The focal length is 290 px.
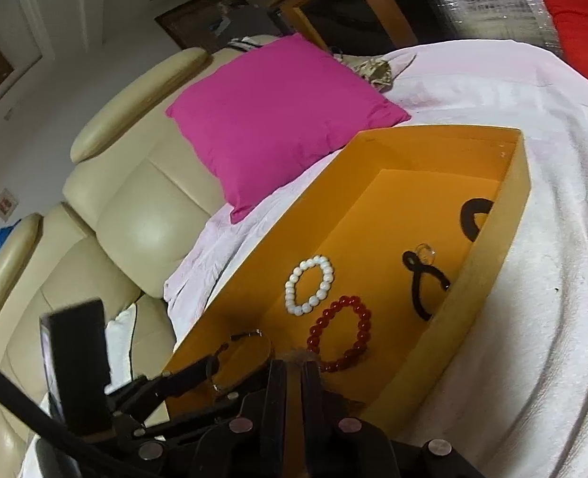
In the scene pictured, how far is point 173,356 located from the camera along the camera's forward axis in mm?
259

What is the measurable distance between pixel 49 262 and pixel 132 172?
1.401 feet

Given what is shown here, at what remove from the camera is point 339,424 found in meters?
0.067

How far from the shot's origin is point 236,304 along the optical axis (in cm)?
29.0

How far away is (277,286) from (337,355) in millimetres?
118

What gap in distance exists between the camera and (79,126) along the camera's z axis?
291.5 centimetres

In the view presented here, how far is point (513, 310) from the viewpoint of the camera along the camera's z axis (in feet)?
0.506

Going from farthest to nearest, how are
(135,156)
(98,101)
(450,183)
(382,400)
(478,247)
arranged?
1. (98,101)
2. (135,156)
3. (450,183)
4. (478,247)
5. (382,400)

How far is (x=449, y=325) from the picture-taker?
14.1cm

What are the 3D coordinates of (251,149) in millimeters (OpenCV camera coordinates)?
(-74, -162, 505)

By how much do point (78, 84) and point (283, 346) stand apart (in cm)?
449.4

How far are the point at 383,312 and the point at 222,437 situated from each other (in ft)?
0.583

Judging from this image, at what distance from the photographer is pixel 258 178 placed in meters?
0.511

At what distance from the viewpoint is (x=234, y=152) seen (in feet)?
1.679

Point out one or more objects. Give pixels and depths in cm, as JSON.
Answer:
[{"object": "box", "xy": [496, 261], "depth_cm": 16.7}]

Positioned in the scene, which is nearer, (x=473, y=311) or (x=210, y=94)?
(x=473, y=311)

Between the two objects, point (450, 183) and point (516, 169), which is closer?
point (516, 169)

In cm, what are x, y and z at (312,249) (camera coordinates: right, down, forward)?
(2.1, 1.2, 32.6)
